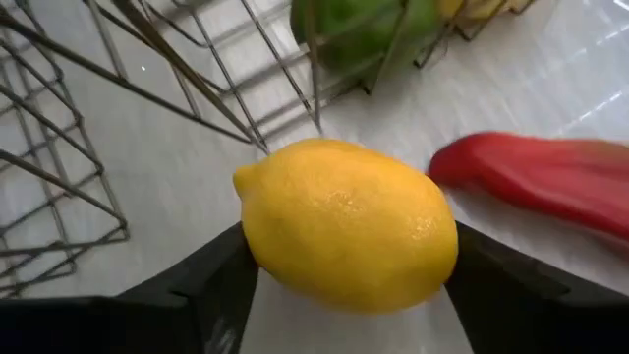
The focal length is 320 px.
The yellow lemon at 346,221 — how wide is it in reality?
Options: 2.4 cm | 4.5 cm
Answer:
4.5 cm
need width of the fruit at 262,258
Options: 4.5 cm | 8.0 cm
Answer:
4.5 cm
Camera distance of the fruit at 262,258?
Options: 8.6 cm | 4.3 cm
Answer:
8.6 cm
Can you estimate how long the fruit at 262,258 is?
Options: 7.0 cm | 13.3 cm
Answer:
7.0 cm
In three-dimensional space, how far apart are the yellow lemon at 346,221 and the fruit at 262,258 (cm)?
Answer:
2.5 cm
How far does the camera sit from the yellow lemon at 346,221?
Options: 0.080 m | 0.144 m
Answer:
0.080 m
